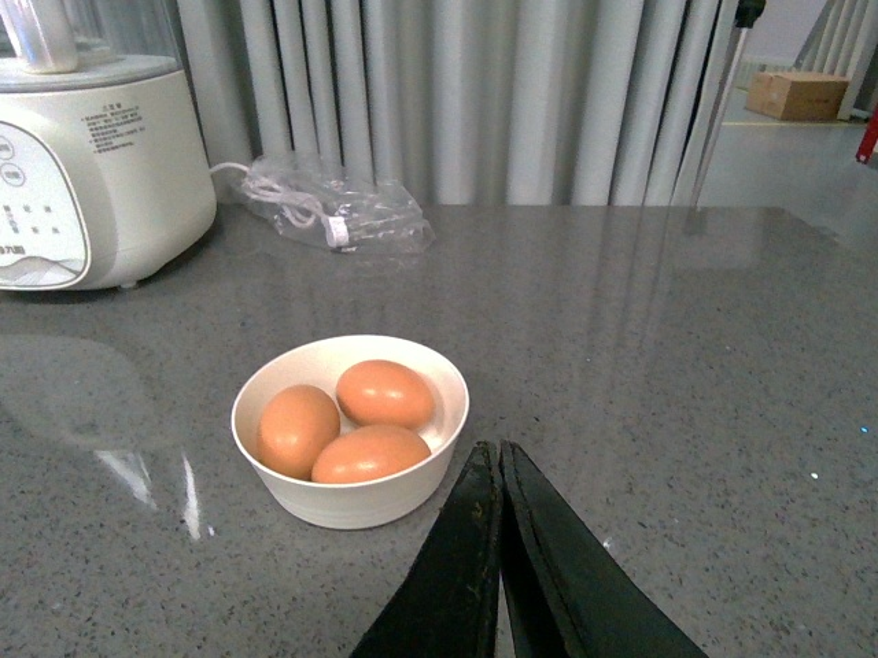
How long is the egg at (366, 453) please?
Approximately 52mm
Work out how far the white bowl is from the camera's viewpoint.
Approximately 244mm
At what distance from the camera does the egg at (366, 453) appear?
Approximately 249mm
